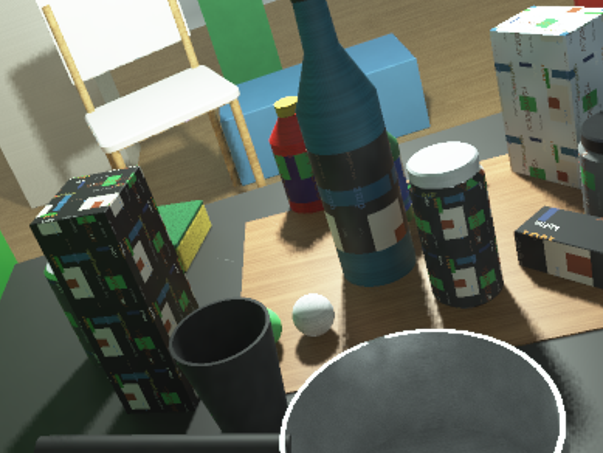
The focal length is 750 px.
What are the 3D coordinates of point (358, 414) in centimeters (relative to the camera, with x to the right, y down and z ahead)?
(4.1, 13.9, 55.7)

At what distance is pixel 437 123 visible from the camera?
2699 millimetres

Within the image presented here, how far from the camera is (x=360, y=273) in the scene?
754 millimetres

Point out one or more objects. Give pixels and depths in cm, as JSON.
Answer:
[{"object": "ball", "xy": [313, 315], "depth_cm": 68.9}]

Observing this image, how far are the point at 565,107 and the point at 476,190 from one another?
0.650 ft

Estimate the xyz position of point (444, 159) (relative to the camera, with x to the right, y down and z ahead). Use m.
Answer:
(0.117, -0.056, 0.641)

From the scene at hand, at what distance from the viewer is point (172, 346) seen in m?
0.583

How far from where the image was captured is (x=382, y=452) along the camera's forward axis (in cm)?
56.9

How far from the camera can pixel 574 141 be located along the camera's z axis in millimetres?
783

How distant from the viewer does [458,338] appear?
526 millimetres

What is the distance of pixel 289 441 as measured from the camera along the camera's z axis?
0.477 metres

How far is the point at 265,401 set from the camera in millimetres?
588
